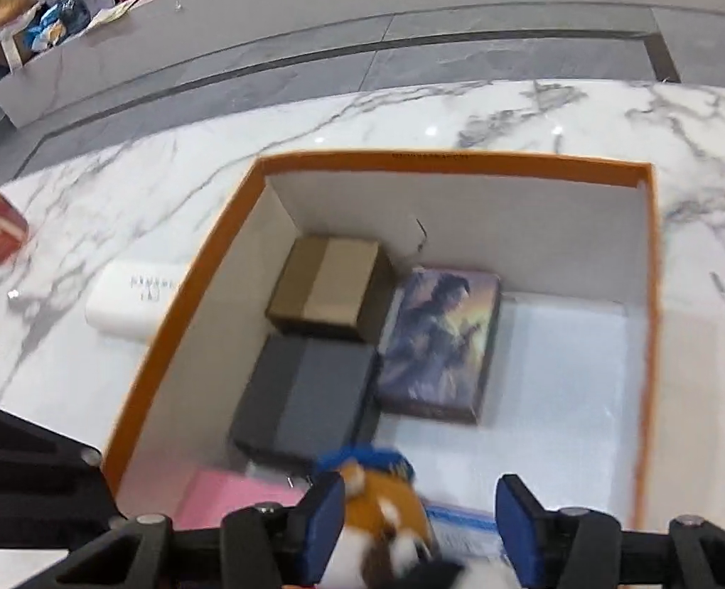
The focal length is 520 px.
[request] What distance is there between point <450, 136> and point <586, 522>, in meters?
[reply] 0.392 m
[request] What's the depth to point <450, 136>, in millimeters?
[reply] 433 mm
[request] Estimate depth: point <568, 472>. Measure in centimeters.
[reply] 24.9 cm
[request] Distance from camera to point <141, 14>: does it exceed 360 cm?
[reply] no
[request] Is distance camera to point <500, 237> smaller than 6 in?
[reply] no
